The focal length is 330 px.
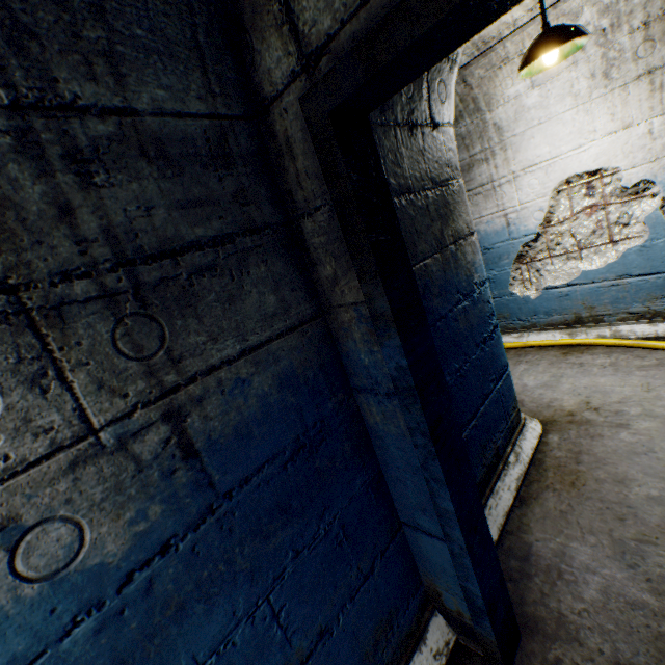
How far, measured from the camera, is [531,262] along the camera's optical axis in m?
3.71

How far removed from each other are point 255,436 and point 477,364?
1558 millimetres

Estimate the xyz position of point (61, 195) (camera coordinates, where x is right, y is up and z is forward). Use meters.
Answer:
(-0.59, 0.30, 0.72)

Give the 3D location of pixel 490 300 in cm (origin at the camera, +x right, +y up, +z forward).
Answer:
(109, 22, 229)

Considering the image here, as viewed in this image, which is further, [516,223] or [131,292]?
[516,223]

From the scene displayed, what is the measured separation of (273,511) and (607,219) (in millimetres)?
3864

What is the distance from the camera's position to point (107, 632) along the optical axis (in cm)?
72

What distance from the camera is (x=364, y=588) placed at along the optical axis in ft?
4.10

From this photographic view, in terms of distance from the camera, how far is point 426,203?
179cm

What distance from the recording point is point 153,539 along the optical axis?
0.79 meters

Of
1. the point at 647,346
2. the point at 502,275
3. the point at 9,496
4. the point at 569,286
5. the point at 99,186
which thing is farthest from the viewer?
the point at 502,275

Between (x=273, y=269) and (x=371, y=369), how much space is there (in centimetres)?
48

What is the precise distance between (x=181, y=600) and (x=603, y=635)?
1.66 metres

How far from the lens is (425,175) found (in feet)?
5.93

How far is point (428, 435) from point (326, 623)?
2.38ft

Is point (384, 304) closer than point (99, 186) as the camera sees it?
No

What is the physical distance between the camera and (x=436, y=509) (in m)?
1.20

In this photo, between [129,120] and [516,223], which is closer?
[129,120]

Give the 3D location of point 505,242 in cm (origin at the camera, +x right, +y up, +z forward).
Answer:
(198, 103, 380)

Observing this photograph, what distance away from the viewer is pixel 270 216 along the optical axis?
1094 mm

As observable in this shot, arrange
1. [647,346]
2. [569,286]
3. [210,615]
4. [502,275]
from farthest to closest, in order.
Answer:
1. [502,275]
2. [569,286]
3. [647,346]
4. [210,615]

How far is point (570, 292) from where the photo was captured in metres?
3.57

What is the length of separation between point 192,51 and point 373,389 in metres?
1.15
